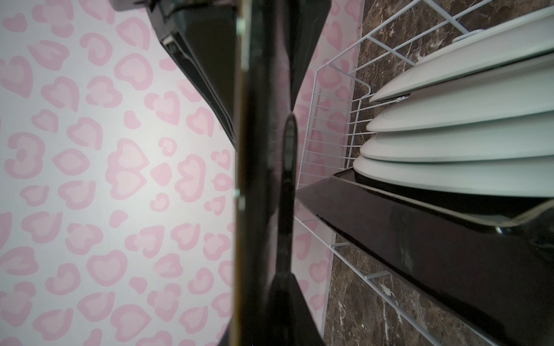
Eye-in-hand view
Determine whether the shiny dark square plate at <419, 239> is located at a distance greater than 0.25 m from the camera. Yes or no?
No.

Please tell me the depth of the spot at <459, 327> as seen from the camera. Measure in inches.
9.5 in.

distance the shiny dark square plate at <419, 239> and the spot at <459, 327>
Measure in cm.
25.7 cm.

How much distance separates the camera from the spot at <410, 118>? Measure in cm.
14.1 cm.

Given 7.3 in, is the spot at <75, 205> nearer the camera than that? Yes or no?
No.

